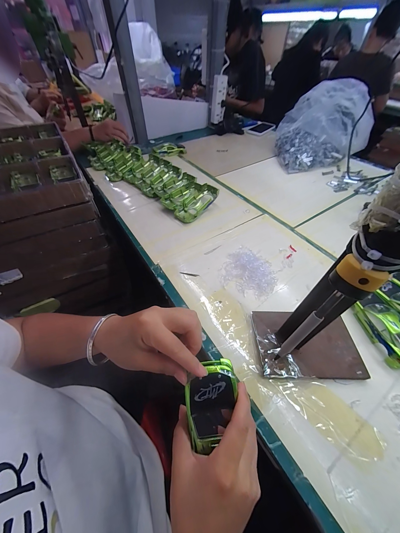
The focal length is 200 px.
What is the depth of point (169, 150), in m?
0.74
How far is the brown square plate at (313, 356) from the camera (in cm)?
30.9
